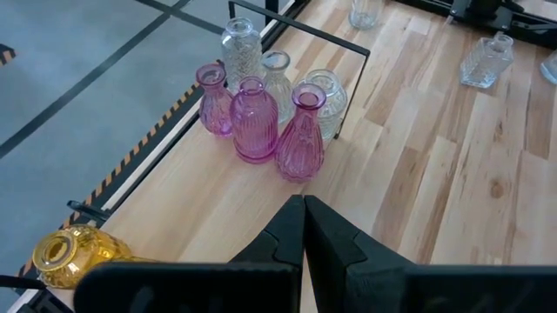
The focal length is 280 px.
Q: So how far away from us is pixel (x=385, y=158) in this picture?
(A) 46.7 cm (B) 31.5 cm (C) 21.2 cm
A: (A) 46.7 cm
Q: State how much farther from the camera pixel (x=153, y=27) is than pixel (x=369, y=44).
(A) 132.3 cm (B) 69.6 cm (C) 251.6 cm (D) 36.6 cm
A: (A) 132.3 cm
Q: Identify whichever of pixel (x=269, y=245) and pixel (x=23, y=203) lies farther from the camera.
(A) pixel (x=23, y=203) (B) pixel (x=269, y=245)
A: (A) pixel (x=23, y=203)
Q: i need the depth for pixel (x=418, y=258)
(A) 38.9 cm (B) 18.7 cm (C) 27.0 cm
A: (A) 38.9 cm
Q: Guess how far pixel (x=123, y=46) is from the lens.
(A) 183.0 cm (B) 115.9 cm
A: (A) 183.0 cm
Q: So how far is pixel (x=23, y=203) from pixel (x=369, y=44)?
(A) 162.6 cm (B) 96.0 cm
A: (A) 162.6 cm
